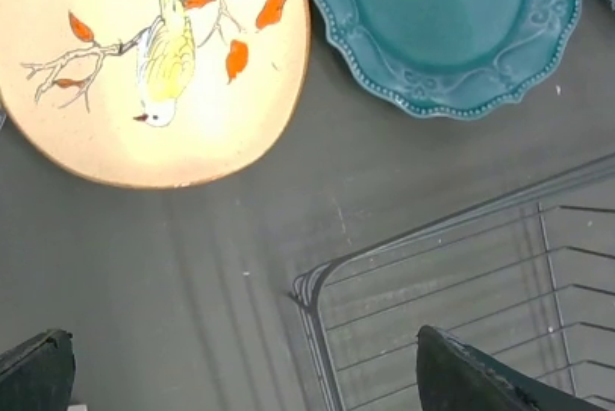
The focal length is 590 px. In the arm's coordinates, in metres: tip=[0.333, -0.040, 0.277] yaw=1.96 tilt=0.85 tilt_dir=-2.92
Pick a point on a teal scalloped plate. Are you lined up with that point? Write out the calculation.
Teal scalloped plate: pixel (447, 0)
Spot straight below the gripper: (173, 282)
Gap right in the picture: about 0.193 m
Gap up in the picture: about 0.197 m
Picture right, in the arm's axes = (cos(yaw), sin(yaw)) = (cos(1.96), sin(1.96)) = (-0.379, 0.925)
Picture up, in the arm's axes = (-sin(yaw), cos(yaw)) = (-0.925, -0.379)
Move = gap right * picture right + gap up * picture up = 0.193 * (-0.379, 0.925) + 0.197 * (-0.925, -0.379) = (-0.255, 0.104) m
New position = tip + move = (0.333, -0.040) + (-0.255, 0.104) = (0.078, 0.064) m
Distance to move = sqrt((-0.255)^2 + 0.104^2) = 0.275 m
Lined up (within 0.02 m)? 0.275 >= 0.02, so no
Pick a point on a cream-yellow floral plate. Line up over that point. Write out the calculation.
Cream-yellow floral plate: pixel (147, 29)
Spot straight below the gripper: (173, 282)
Gap right in the picture: about -0.017 m
Gap up in the picture: about 0.164 m
Picture right, in the arm's axes = (cos(yaw), sin(yaw)) = (cos(1.96), sin(1.96)) = (-0.379, 0.925)
Picture up, in the arm's axes = (-sin(yaw), cos(yaw)) = (-0.925, -0.379)
Move = gap right * picture right + gap up * picture up = -0.017 * (-0.379, 0.925) + 0.164 * (-0.925, -0.379) = (-0.145, -0.078) m
New position = tip + move = (0.333, -0.040) + (-0.145, -0.078) = (0.188, -0.118) m
Distance to move = sqrt((-0.145)^2 + (-0.078)^2) = 0.165 m
Lined up before the move (within 0.02 m)? 0.165 >= 0.02, so no
